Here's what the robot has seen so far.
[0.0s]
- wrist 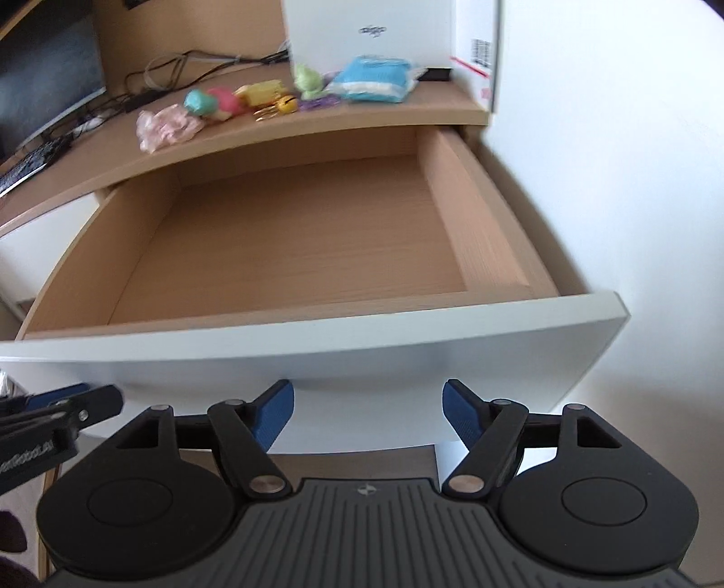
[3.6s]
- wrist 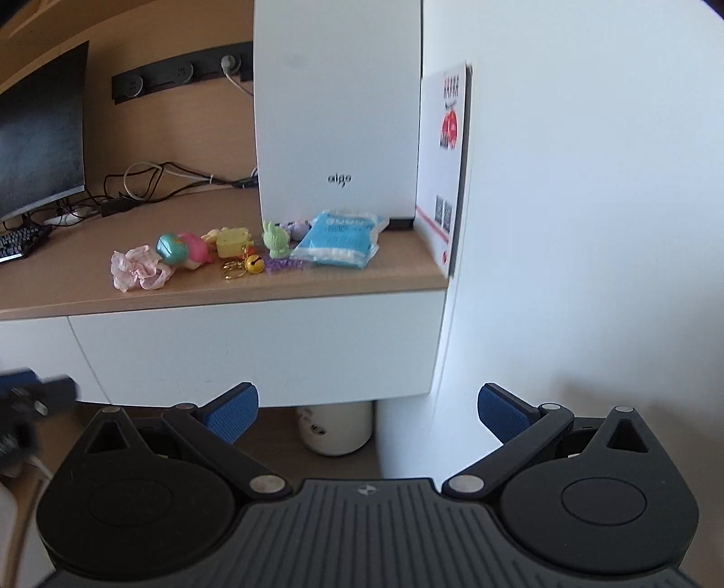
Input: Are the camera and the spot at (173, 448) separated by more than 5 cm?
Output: yes
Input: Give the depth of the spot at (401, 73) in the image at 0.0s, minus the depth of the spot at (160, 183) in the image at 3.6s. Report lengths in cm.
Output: -48.1
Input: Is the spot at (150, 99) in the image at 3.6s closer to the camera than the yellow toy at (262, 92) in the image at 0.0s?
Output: no
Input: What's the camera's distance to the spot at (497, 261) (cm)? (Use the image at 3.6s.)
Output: 24.3
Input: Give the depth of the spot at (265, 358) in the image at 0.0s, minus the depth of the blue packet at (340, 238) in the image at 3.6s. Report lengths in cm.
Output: -21.5
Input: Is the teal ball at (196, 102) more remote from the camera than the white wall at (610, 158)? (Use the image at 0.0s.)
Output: yes
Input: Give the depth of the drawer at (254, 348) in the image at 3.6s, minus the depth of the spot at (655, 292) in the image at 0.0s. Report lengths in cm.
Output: 23.7
